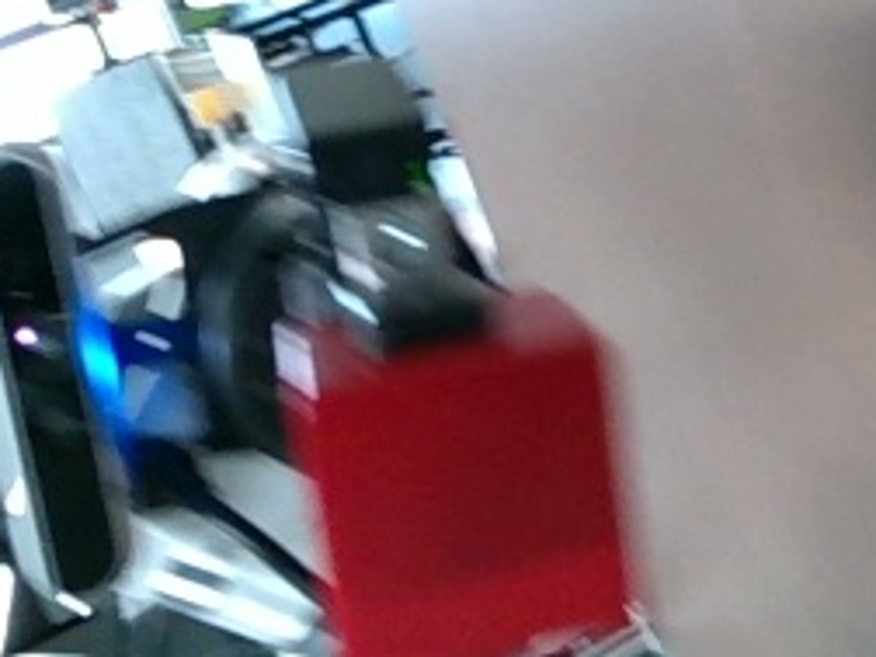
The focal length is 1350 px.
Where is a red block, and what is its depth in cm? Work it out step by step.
Pixel: (457, 460)
Endpoints: (318, 514), (614, 468)
Size in pixels = sqrt((614 - 318)^2 + (514 - 468)^2) = 300 px
Physical size: about 6.4 cm
Depth = focal length * physical size / size in pixels = 1350 * 6.4 / 300 = 28.8 cm
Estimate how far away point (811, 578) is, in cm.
94.3
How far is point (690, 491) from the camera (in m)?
1.11
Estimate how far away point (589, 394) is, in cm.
29.2
